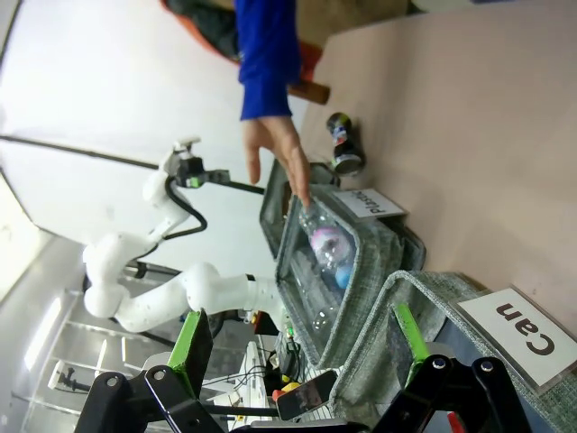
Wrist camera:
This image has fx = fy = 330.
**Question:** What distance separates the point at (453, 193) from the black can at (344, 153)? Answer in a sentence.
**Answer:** The vector from the point at (453, 193) to the black can at (344, 153) has a length of 258 mm.

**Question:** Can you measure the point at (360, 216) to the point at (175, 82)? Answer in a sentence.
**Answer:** The point at (360, 216) and the point at (175, 82) sit about 1117 mm from each other.

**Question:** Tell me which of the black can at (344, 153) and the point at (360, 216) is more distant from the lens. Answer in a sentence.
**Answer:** In terms of distance to the camera, between the black can at (344, 153) and the point at (360, 216) the larger belongs to the black can at (344, 153).

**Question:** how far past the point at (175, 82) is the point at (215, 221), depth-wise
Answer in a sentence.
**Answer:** The front-to-back separation from the point at (175, 82) back to the point at (215, 221) is 463 mm.

